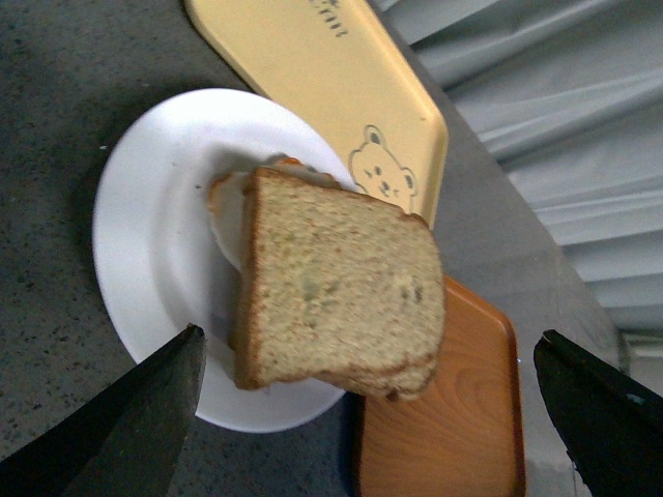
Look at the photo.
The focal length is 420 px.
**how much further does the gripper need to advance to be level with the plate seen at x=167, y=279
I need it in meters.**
0.103 m

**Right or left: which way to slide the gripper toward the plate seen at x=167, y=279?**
left

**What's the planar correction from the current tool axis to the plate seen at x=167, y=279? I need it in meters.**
left: 0.094 m, down: 0.049 m

